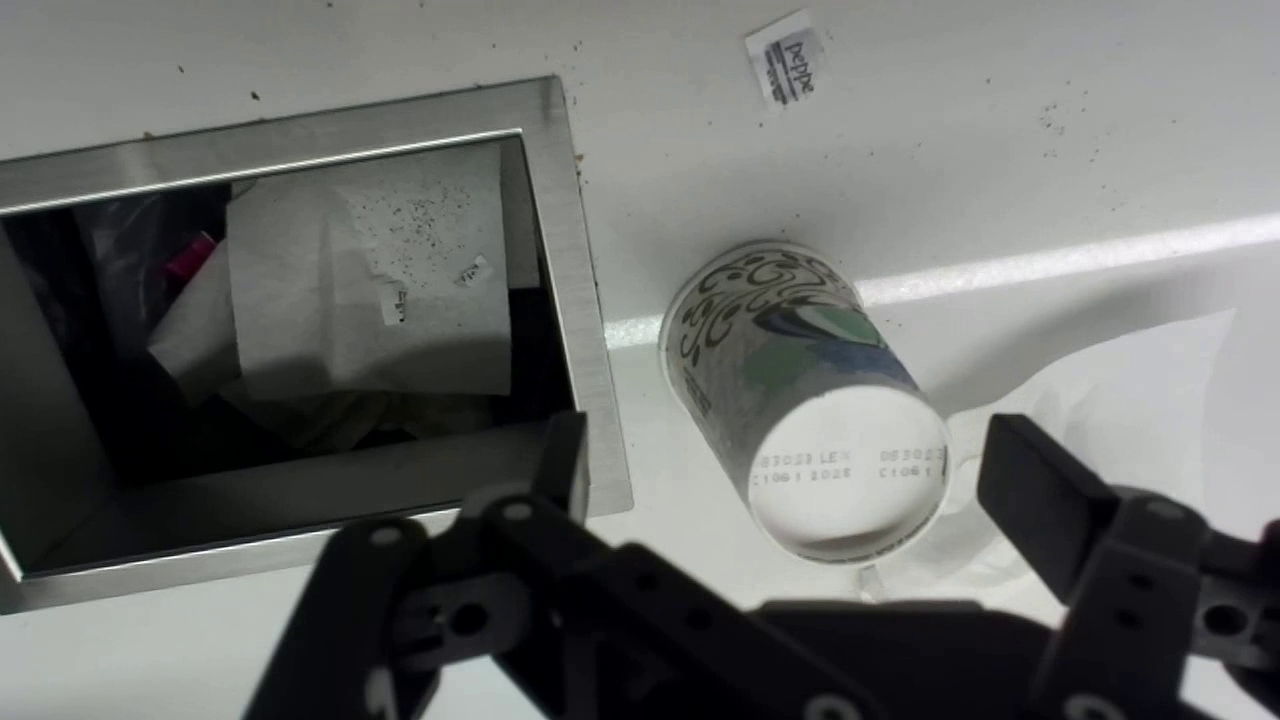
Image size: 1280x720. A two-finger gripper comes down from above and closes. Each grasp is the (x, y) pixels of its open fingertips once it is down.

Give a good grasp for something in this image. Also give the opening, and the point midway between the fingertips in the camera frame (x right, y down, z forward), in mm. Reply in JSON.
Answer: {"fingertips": [[704, 488], [926, 342]], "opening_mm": 84, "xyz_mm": [53, 18, 235]}

